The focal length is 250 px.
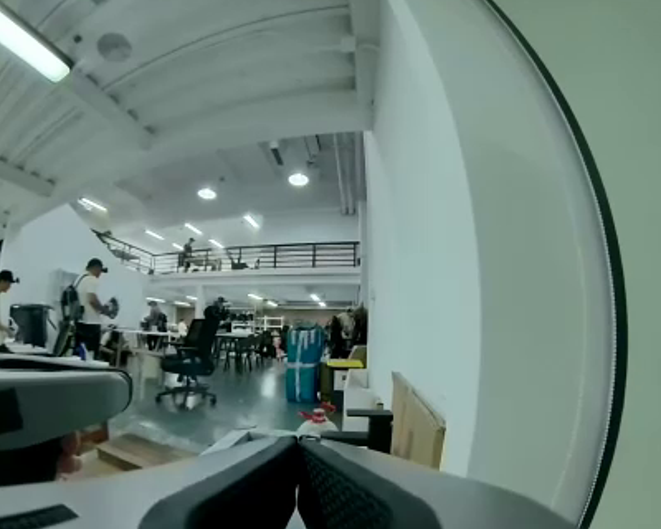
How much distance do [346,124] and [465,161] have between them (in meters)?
1.829

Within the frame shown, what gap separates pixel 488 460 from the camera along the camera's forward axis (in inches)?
8.87

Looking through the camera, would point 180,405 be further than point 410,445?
Yes

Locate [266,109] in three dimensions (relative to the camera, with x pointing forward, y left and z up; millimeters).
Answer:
(1887, 486, 1281)

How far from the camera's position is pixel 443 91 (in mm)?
375

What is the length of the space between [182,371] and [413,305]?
8.543ft

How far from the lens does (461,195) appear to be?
1.141ft

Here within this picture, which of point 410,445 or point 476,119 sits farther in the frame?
point 410,445

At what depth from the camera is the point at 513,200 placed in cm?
30.9

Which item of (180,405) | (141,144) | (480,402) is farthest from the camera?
(180,405)

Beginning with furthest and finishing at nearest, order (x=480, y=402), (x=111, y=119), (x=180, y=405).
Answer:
(x=180, y=405) → (x=111, y=119) → (x=480, y=402)

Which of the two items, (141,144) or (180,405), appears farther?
(180,405)

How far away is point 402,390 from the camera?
26.61 inches

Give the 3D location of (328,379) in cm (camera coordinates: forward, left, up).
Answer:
(273.9, 1.1, -135.2)

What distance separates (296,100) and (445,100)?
1904 millimetres

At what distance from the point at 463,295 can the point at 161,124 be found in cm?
270.8

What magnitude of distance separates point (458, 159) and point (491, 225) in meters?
0.115

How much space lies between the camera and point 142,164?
6.708 feet

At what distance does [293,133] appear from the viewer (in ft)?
6.405

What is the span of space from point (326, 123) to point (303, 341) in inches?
89.58

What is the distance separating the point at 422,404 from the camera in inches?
18.54

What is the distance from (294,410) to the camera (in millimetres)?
2385

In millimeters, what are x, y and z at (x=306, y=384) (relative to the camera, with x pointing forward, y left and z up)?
(2728, 269, -1424)
